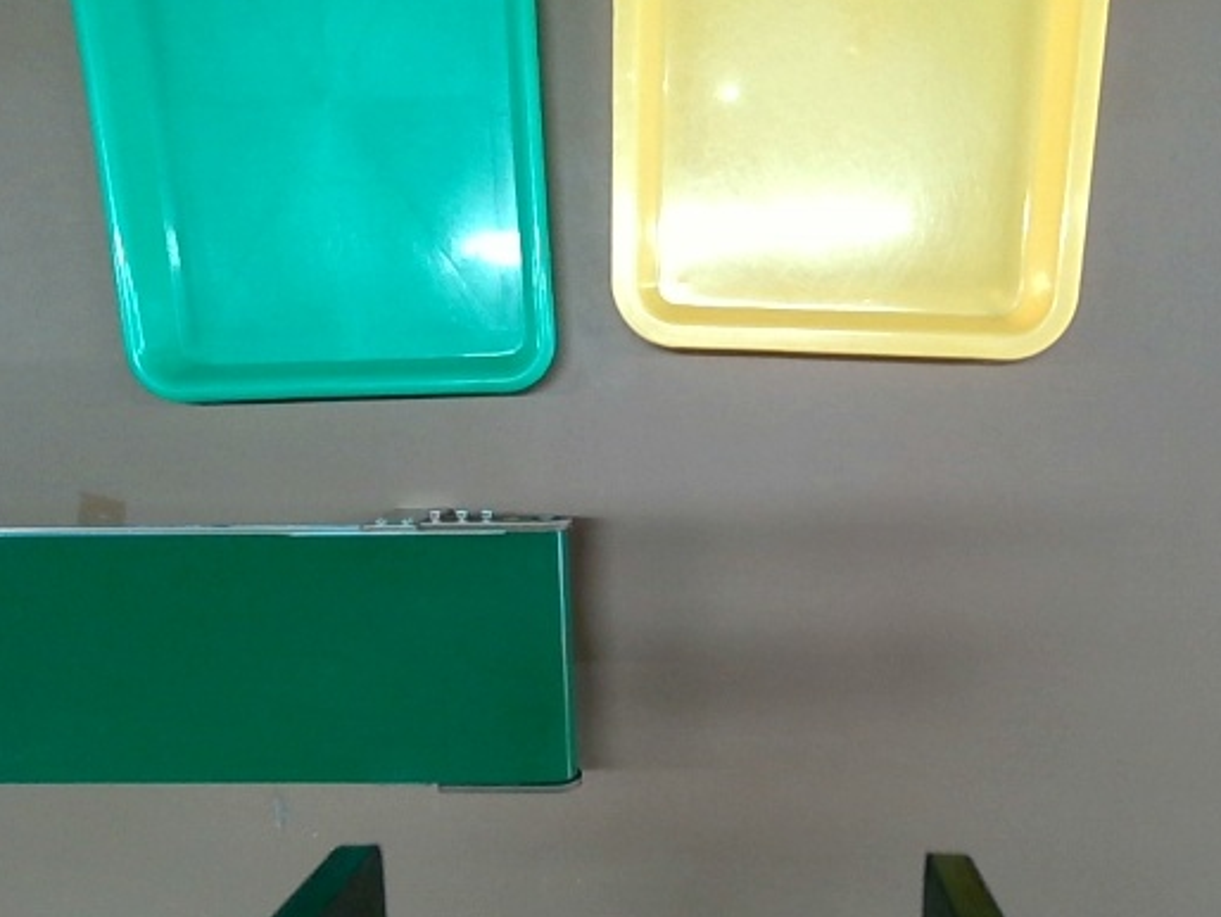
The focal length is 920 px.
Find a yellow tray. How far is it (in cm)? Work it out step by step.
Location: (851, 162)
Opposite edges: (616, 158), (1091, 164)
Apparent size = √((1091 - 616)² + (164 - 158)²) = 475 px
Actual size ≈ 26.5 cm
Distance = focal length · actual size / apparent size = 920 · 26.5 / 475 = 51.3 cm
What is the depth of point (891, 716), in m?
0.592
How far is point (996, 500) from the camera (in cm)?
56.5
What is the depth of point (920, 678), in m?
0.587
